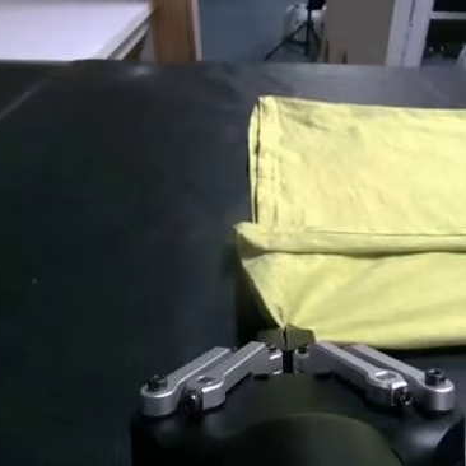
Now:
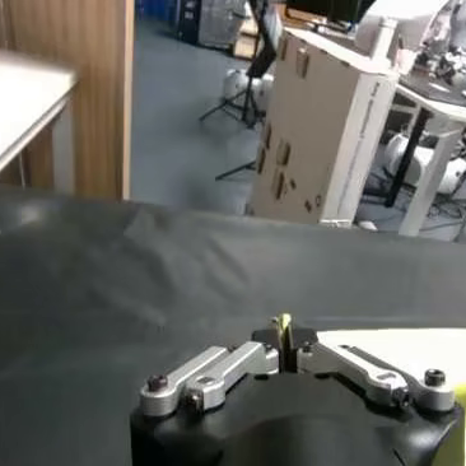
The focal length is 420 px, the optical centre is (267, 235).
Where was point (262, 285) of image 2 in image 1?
[302, 94]
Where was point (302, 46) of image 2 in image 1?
out of view
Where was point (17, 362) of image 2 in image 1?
[150, 126]
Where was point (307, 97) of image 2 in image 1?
[358, 0]
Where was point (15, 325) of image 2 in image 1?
[146, 113]
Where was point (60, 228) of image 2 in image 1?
[162, 76]
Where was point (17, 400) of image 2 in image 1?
[154, 137]
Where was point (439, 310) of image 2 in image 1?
[443, 101]
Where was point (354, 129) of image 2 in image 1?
[402, 17]
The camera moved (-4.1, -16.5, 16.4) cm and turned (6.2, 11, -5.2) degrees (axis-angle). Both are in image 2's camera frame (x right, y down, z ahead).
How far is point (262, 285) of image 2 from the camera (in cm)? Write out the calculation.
Match in image 1: (302, 94)
Lens distortion: small
Without the rotation = (302, 94) rotated by (-6.2, -11, 5.2) degrees = (232, 143)
Shift in y = 143 - 285 = -142 px
Pixels from centre = 143 - 235 = -92 px
Depth = (focal length * move down - pixels from centre * move ahead) / shift = (420 * (-16.5) - (-92) * 16.4) / (-142) = (-6930 - (-1508.8)) / (-142) = -5421.2 / (-142) = 38.2 cm
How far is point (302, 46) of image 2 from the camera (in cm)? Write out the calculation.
Match in image 1: out of view, so can't triangulate
Estimated depth ~ 133.7 cm
